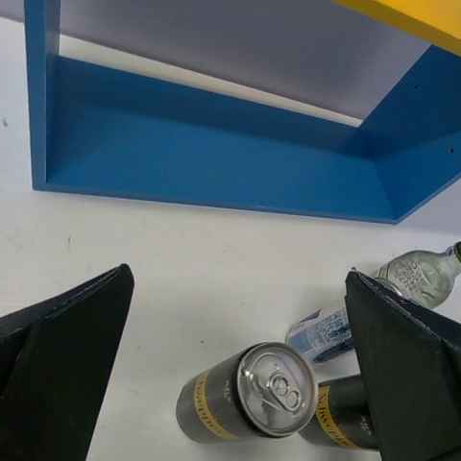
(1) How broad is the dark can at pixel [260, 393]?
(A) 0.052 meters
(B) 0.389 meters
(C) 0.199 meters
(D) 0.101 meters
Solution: A
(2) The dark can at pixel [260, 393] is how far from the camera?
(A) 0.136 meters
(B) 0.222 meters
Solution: B
